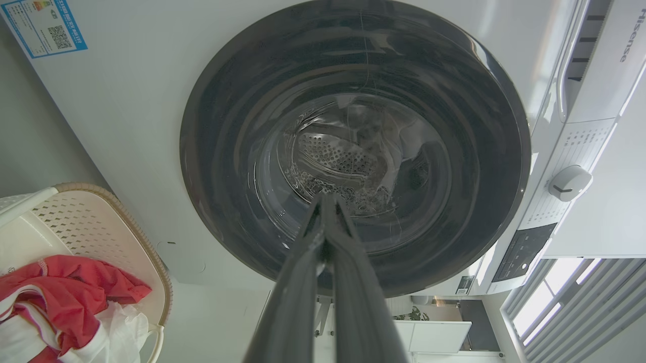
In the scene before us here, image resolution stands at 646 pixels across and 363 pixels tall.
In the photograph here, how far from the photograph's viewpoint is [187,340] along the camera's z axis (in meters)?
0.76

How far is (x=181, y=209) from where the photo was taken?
520 mm

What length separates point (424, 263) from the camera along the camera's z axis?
0.46m

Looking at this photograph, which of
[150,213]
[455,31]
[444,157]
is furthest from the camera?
[150,213]

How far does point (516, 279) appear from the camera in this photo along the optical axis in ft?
1.82

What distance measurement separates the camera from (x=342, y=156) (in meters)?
0.42

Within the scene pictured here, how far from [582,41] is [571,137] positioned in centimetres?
13.6

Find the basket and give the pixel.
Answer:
(96, 226)

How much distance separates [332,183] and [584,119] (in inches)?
15.19

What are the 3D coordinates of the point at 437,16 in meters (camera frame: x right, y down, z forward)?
(0.124, -0.190, 0.259)

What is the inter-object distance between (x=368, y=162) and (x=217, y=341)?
0.94 meters

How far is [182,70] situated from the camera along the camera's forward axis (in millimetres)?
356

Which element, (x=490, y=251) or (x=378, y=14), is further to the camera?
(x=490, y=251)

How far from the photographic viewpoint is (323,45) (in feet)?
0.96

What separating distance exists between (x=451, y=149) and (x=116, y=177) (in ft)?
2.06

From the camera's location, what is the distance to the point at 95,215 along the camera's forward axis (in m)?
0.38

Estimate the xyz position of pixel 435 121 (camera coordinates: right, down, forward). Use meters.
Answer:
(0.154, -0.098, 0.338)

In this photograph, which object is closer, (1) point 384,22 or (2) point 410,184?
(1) point 384,22
